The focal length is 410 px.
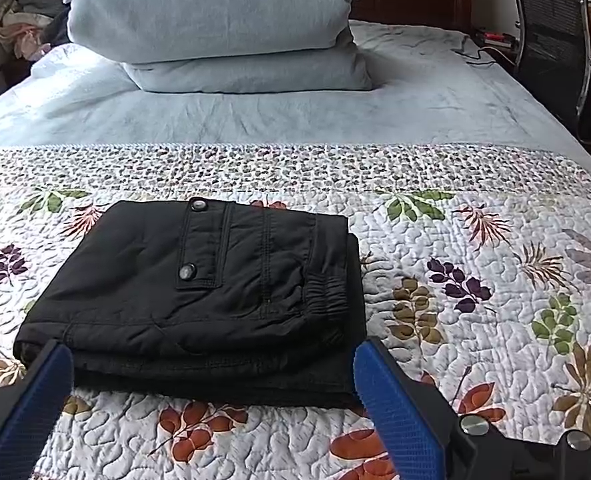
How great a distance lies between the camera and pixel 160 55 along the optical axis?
0.908m

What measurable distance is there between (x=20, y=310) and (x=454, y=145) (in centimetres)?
77.2

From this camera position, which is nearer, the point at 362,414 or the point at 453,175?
the point at 362,414

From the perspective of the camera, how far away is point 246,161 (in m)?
0.732

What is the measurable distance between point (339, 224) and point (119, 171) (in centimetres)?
48.3

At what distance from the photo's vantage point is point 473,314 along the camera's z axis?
426 mm

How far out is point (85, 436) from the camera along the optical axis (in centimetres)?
30.6

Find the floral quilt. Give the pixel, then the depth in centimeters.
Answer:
(513, 311), 42.5 centimeters

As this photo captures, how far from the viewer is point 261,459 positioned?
1.011 ft

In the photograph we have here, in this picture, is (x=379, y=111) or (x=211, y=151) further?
(x=379, y=111)

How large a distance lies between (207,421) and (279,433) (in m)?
0.066

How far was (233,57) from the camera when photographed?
929 millimetres

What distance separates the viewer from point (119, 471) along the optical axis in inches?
11.23

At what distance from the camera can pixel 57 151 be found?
2.505 feet

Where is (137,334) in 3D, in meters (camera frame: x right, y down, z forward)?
(-0.130, 0.081, 0.321)

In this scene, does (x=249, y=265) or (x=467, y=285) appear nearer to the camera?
(x=249, y=265)

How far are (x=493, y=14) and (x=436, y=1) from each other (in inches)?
14.65

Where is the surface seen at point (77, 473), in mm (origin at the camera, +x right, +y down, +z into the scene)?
(-178, 208, 277)
